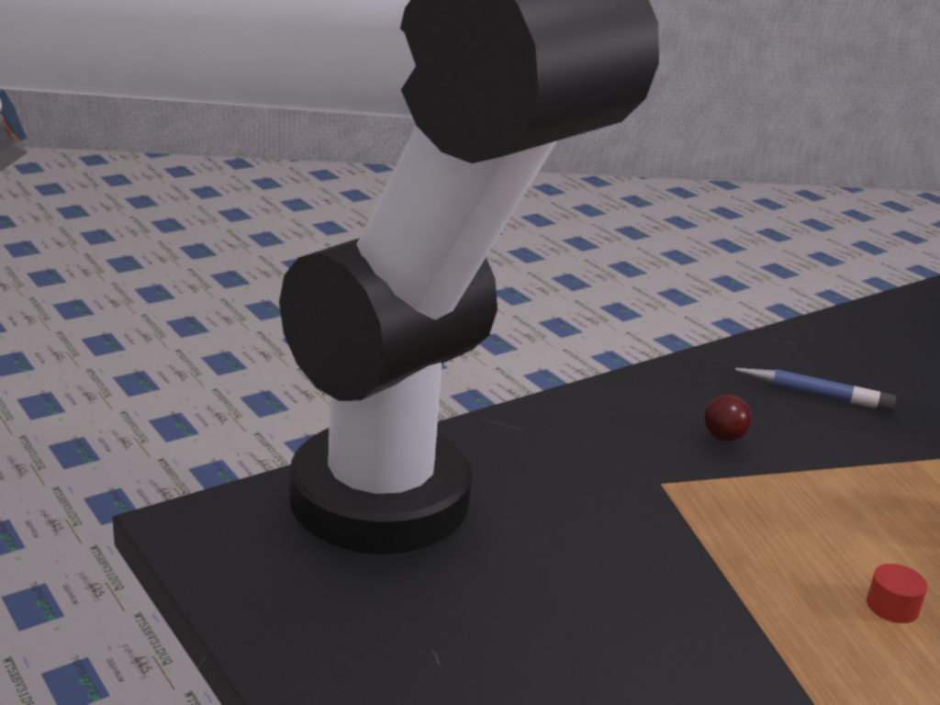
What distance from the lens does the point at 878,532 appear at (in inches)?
35.34

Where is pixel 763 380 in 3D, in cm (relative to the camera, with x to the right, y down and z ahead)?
(27.4, 2.6, 109.7)

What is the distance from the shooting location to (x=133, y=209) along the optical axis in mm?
3071

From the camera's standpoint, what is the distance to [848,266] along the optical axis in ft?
10.177

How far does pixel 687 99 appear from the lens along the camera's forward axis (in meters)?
3.518

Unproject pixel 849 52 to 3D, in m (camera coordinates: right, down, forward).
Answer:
(1.127, -0.890, 3.488)

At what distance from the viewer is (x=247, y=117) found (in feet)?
11.308

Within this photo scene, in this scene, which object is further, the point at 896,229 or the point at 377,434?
the point at 896,229

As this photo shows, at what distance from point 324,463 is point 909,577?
0.420m

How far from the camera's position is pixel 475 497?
898 mm

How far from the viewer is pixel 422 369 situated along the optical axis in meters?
0.798

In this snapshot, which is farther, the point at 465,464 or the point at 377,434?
the point at 465,464

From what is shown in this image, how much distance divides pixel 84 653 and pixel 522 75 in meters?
1.292

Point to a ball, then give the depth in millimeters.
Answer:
(728, 418), 978 millimeters

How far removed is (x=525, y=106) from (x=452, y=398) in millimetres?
1734

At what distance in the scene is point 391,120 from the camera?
137.10 inches

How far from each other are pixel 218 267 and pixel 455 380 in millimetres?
743

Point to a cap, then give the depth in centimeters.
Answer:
(896, 593), 79.4 centimeters
